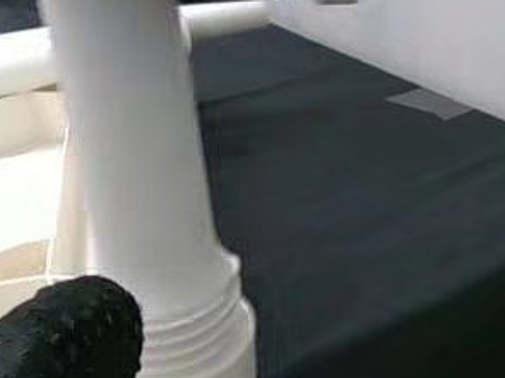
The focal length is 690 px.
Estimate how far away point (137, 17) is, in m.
0.183
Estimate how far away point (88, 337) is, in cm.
8.2
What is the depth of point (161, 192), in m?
0.207
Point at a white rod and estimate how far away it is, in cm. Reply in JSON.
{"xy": [106, 5], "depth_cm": 17.8}
